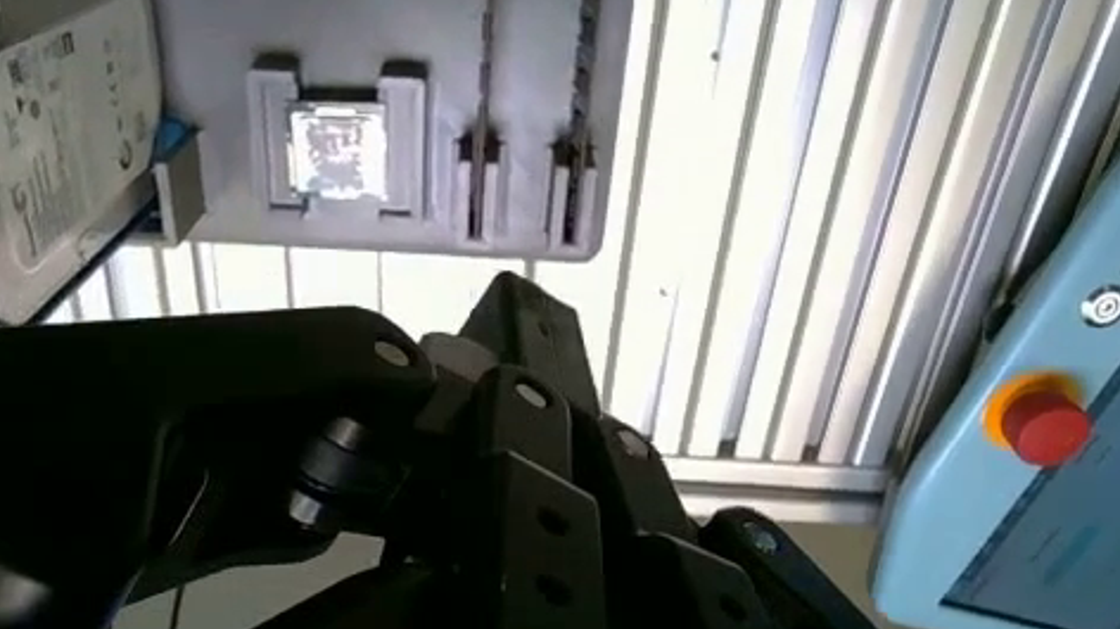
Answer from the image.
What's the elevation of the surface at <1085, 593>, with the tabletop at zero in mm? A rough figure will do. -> 42
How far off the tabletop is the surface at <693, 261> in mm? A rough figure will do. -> 0
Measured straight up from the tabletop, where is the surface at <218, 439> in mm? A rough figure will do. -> 275
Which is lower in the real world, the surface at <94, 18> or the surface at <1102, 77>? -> surface at <1102, 77>
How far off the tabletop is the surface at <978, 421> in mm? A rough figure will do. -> 44
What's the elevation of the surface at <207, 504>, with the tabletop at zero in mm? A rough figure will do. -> 277
